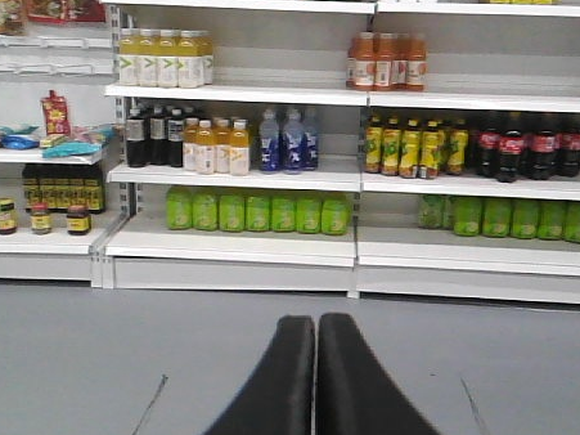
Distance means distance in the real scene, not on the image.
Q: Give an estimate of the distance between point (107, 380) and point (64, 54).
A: 128.3 centimetres
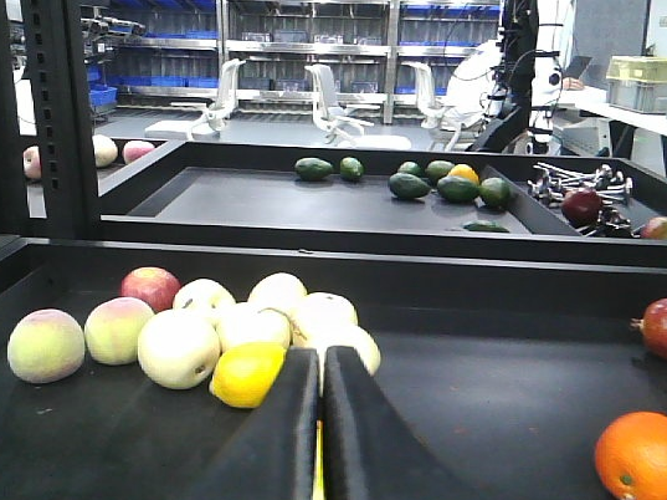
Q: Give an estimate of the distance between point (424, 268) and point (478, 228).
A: 27.3 centimetres
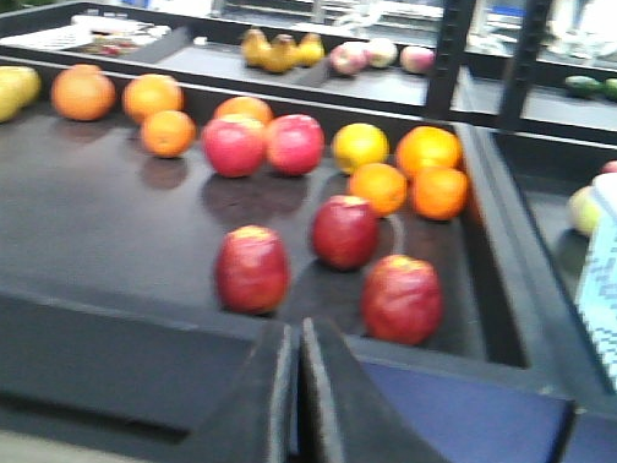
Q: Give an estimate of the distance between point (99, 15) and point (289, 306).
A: 157.4 centimetres
